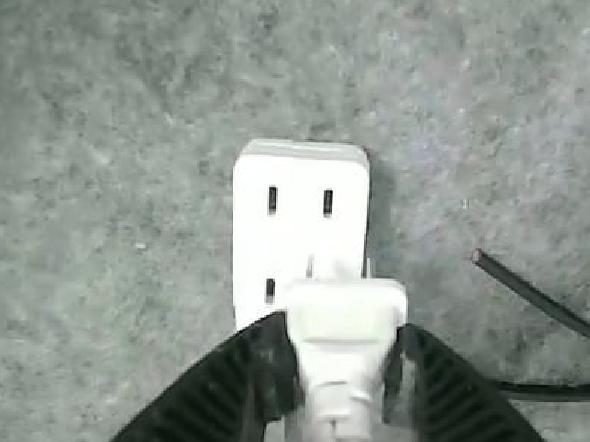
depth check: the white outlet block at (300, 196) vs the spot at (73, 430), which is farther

the spot at (73, 430)

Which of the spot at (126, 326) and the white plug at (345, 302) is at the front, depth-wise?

the white plug at (345, 302)

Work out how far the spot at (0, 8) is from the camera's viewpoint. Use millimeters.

approximately 156mm

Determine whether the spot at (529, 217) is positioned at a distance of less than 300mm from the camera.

yes

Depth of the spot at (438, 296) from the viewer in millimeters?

approximately 171mm

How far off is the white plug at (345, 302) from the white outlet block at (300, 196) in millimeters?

approximately 29mm

